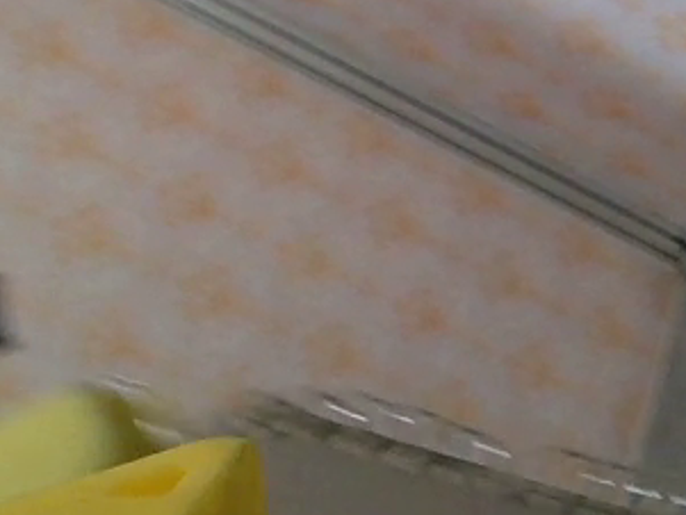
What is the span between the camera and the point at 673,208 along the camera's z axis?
2.935 feet

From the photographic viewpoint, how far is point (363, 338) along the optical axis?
86.6cm

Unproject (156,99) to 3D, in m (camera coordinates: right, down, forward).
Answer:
(-0.176, -0.154, 0.884)

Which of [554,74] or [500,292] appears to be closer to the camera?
[554,74]

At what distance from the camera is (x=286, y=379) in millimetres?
845

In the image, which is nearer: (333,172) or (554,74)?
(554,74)

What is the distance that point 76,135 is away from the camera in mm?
863

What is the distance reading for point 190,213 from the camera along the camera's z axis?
86.5 centimetres

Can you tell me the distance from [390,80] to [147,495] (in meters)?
0.85

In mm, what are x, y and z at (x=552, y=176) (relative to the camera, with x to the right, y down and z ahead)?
(220, -84, 917)

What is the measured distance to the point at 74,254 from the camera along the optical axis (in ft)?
2.75

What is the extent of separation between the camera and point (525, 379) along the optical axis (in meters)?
0.88

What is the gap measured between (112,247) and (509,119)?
393 mm

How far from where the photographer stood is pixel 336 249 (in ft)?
2.89

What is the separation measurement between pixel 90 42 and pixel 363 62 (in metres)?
0.26

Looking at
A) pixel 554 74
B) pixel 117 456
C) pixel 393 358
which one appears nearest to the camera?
pixel 117 456

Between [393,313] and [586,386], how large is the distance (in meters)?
0.21
